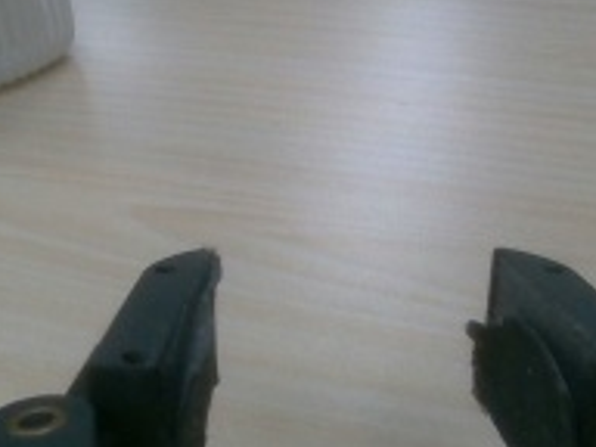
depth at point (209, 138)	9.9 inches
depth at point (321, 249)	7.8 inches
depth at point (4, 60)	10.9 inches
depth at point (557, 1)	13.7 inches
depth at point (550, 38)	12.3 inches
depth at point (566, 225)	8.0 inches
